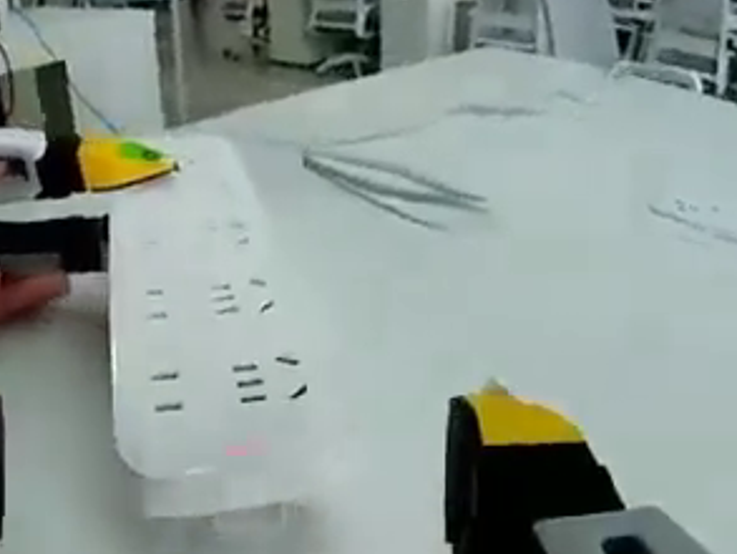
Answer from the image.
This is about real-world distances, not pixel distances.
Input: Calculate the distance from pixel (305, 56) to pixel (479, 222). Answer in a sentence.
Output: Between pixel (305, 56) and pixel (479, 222), the distance is 409.3 centimeters.
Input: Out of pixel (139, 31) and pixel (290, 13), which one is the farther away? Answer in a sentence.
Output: Comparing how far pixel (139, 31) and pixel (290, 13) are from the camera, the farther is pixel (290, 13).
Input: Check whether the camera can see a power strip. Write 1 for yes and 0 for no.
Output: 1
